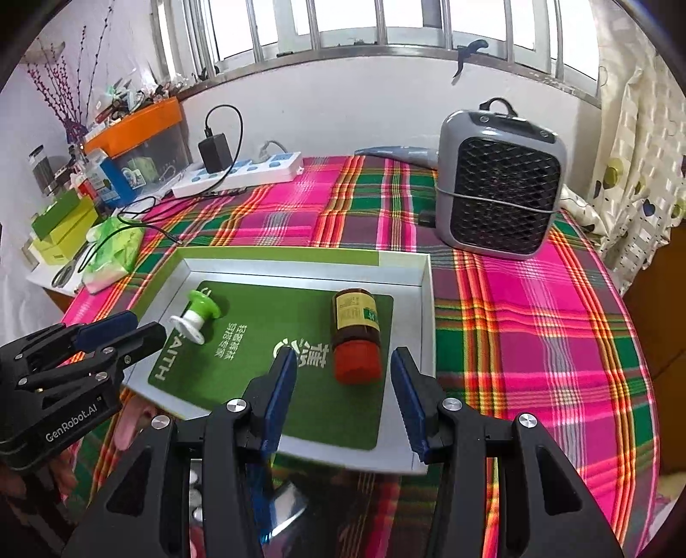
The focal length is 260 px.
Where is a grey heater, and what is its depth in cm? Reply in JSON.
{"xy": [500, 185], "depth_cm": 16.9}
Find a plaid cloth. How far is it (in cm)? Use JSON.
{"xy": [536, 309], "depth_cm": 18.0}
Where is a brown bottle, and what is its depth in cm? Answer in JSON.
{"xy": [357, 331], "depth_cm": 15.2}
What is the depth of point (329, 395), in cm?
15.6
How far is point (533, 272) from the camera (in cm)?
21.0
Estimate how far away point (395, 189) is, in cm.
33.2
